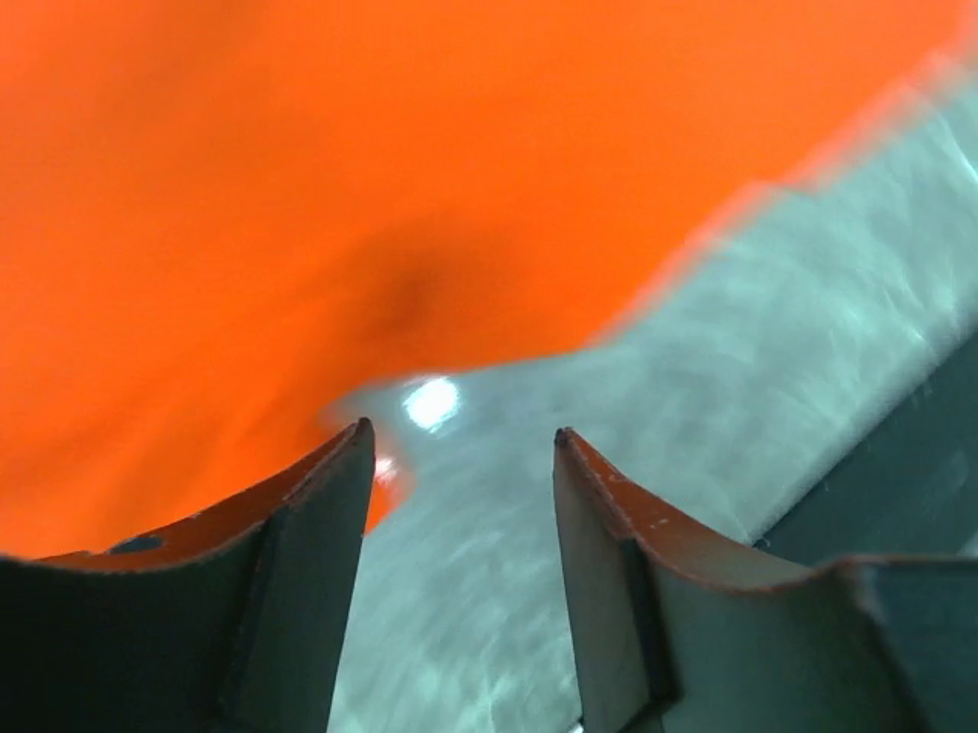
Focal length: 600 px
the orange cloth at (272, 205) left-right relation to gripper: left
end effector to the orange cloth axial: 12.4 cm
